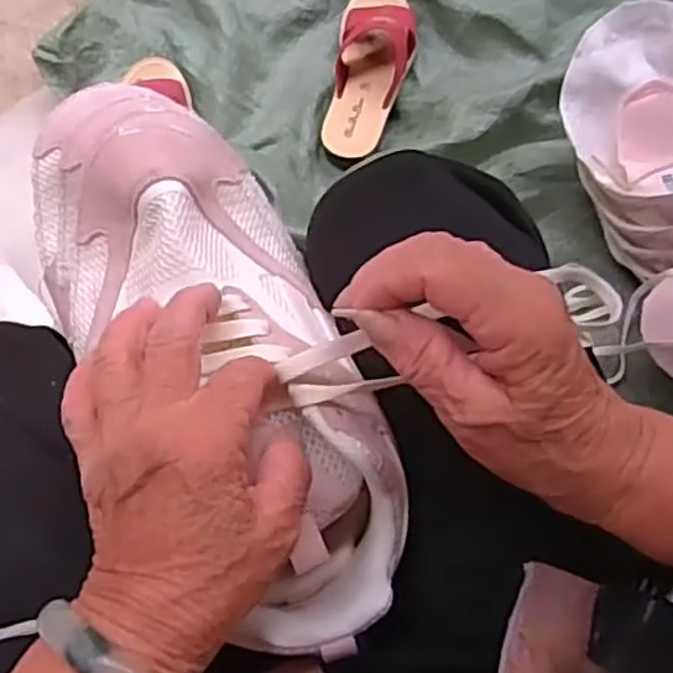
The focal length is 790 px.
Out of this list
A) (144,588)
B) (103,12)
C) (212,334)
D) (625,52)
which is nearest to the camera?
(144,588)

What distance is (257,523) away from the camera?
284mm

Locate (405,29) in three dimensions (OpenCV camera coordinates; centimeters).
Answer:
(7.6, -33.9, 86.6)

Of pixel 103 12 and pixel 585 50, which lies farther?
pixel 103 12

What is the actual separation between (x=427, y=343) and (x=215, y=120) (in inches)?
26.40

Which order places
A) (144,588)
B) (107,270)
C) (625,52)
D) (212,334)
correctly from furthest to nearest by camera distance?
(625,52)
(107,270)
(212,334)
(144,588)

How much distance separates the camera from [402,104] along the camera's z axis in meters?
0.880

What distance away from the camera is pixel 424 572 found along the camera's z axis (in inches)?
16.67

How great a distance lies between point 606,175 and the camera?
0.783m

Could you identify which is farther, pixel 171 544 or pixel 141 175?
pixel 141 175

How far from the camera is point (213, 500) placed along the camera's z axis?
272 mm

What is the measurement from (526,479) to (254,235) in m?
0.178

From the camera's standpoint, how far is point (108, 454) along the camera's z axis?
290 mm

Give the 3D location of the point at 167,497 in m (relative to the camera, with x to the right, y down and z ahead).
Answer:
(-0.058, 0.055, 0.273)

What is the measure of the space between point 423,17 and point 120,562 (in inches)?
31.85

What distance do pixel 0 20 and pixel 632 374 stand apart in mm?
823

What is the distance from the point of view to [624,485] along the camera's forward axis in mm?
281

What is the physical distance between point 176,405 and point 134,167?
0.126 m

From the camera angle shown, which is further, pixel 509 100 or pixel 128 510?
pixel 509 100

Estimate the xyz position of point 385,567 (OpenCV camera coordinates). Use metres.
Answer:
(0.021, 0.101, 0.354)

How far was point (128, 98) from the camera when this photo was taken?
1.318 ft

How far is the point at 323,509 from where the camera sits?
0.340m

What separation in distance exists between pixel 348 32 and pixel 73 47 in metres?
0.304
